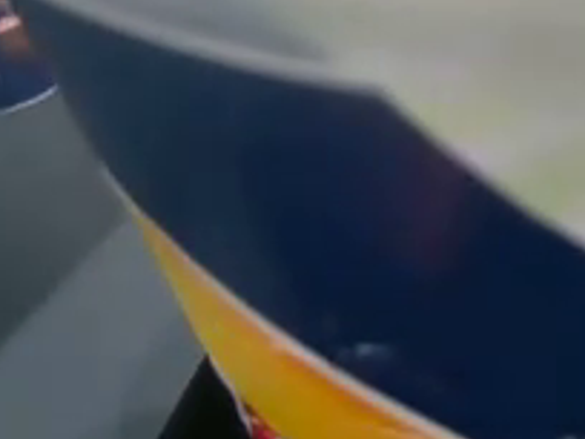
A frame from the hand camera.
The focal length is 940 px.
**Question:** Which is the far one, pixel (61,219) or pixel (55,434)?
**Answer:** Pixel (61,219).

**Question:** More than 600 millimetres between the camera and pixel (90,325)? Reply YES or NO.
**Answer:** NO.

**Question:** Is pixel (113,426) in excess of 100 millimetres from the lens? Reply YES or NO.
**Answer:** YES.

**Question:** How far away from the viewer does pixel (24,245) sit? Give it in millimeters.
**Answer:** 302 millimetres.

